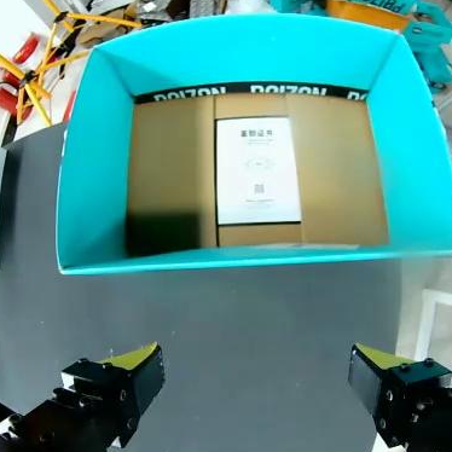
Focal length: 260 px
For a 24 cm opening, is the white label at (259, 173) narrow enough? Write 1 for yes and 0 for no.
1

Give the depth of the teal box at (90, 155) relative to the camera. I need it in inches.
9.2 in

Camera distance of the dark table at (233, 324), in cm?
34.9 cm

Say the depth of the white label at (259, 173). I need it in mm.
346 mm

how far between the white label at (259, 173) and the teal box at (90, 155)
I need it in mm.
229 mm

